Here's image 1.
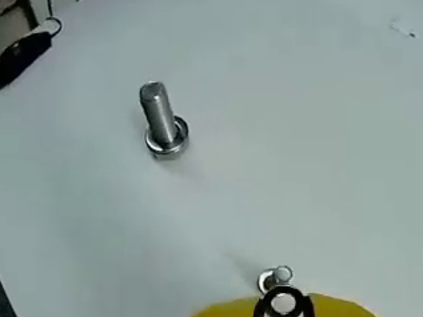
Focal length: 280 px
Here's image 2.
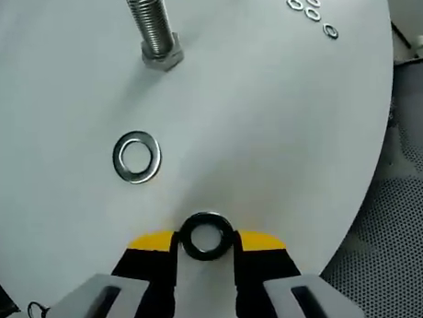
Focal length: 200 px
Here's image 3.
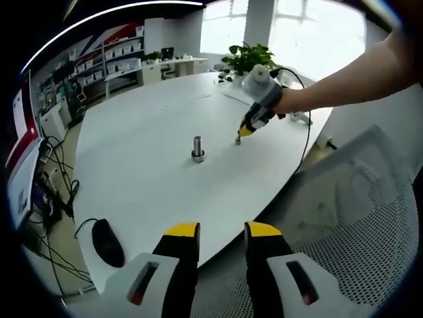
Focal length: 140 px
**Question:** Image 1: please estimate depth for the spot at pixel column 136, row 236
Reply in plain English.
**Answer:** Roughly 20.1 centimeters from the viewpoint.

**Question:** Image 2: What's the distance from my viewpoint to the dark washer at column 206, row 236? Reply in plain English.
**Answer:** 12.8 centimeters or so.

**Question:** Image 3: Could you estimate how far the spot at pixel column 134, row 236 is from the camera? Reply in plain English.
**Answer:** Depth: 21.3 centimeters.

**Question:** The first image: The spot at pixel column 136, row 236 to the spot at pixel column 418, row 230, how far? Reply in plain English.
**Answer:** Best guess: 22.4 centimeters.

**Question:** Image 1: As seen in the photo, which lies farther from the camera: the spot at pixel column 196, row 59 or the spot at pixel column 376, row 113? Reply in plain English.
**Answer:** The spot at pixel column 196, row 59, I'd say.

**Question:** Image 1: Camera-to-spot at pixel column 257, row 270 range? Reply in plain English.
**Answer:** Roughly 18.0 centimeters.

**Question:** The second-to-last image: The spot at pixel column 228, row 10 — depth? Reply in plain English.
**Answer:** 13.7 centimeters from the camera.

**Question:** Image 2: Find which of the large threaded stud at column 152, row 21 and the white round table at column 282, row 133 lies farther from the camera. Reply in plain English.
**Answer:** Probably the white round table.

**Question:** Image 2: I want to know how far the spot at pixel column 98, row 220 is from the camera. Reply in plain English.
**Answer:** It's roughly 12.4 centimeters from the lens.

